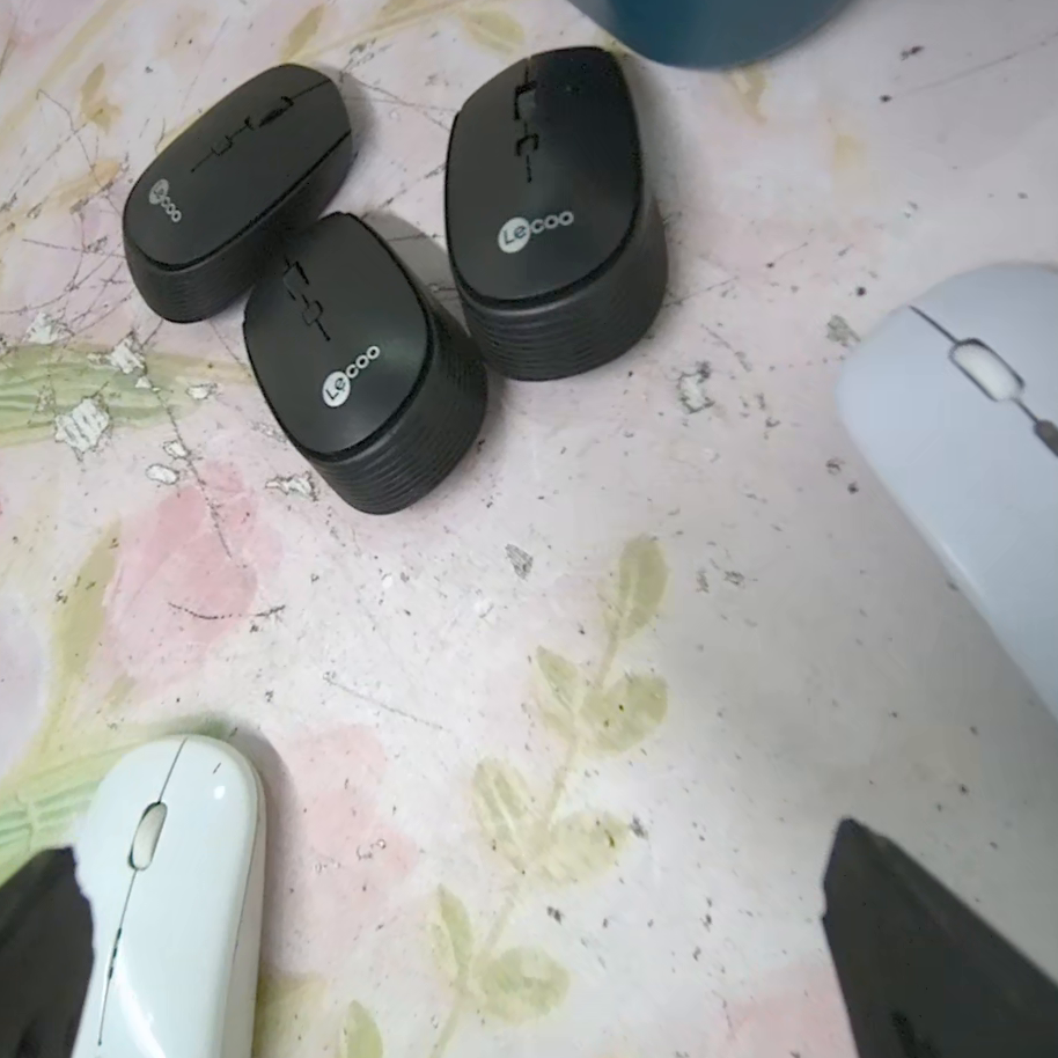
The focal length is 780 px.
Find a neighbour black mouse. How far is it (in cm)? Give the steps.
Position in the image: (365, 362)
Opposite edges: (282, 430), (430, 301)
Size in the image = √((430 − 282)² + (430 − 301)²) = 196 px
Physical size ≈ 5.4 cm
Depth = focal length × physical size ÷ size in the image = 780 × 5.4 ÷ 196 = 21.5 cm
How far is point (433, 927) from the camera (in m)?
0.20
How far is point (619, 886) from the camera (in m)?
0.19
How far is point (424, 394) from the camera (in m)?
0.21
